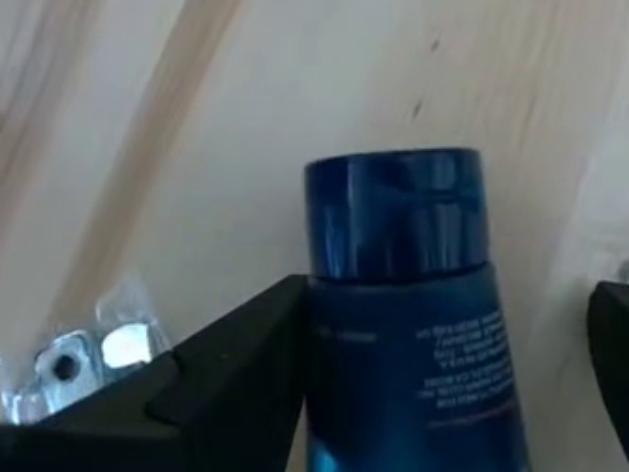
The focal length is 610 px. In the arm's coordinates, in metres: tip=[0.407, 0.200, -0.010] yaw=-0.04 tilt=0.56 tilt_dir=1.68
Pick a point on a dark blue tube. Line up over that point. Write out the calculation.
Dark blue tube: at (402, 328)
Where the gripper would land: (451, 299)
Error right in the image ≈ -0.007 m
Error up in the image ≈ -0.004 m
Image right, in the arm's axes = (cos(yaw), sin(yaw)) = (cos(-0.04), sin(-0.04)) = (0.999, -0.040)
Image up, in the arm's axes = (-sin(yaw), cos(yaw)) = (0.040, 0.999)
Move = error right · image right + error up · image up = -0.007 · (0.999, -0.040) + (-0.004) · (0.040, 0.999) = (-0.007, -0.004) m
New position = tip + move = (0.407, 0.200) + (-0.007, -0.004) = (0.400, 0.196) m
Distance to move = √((-0.007)² + (-0.004)²) = 0.008 m
Lined up to begin with (within 0.02 m)? 0.008 < 0.02, so yes
